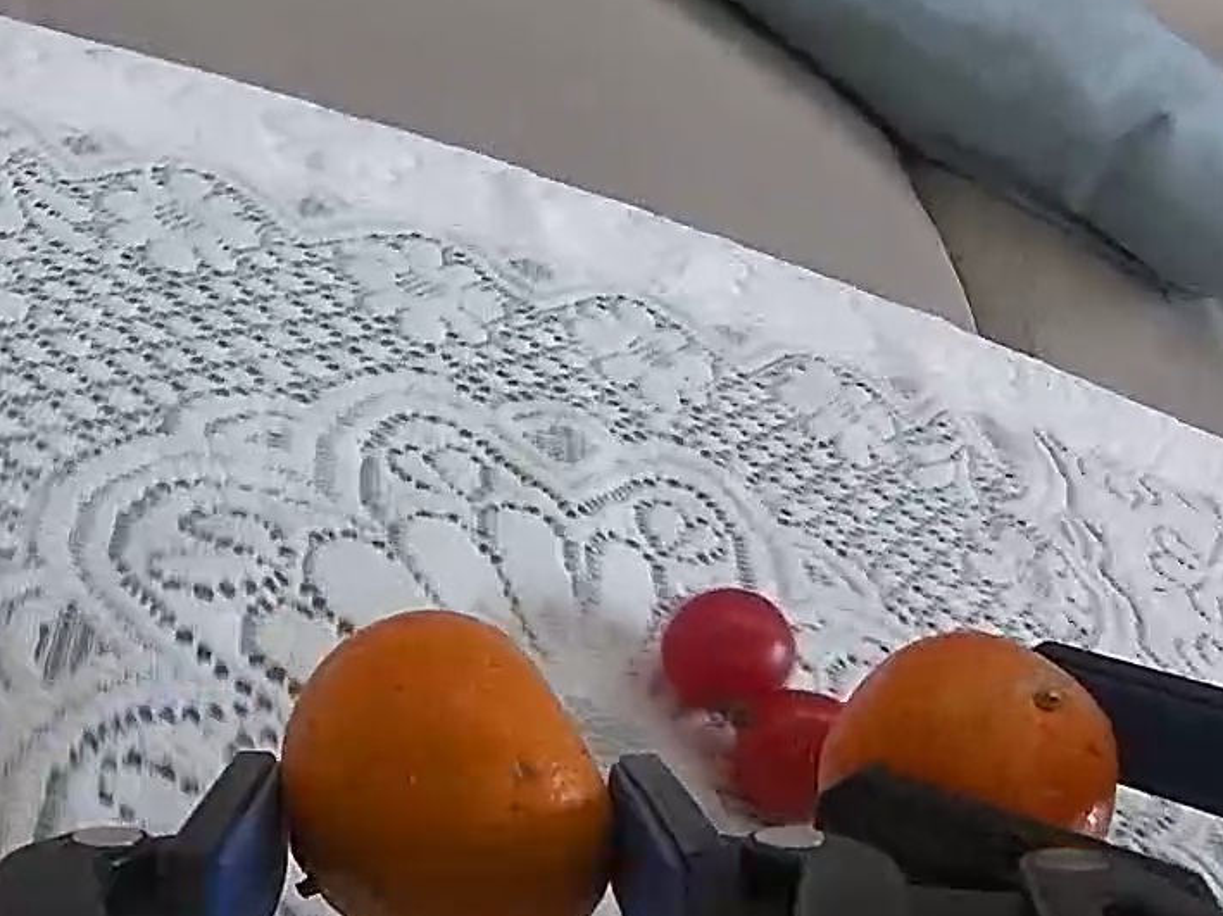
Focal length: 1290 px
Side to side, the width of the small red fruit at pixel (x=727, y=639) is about 3 cm.
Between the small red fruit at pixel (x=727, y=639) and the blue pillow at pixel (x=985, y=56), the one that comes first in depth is the small red fruit.
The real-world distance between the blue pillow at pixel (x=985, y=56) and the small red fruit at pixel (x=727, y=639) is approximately 54 cm.
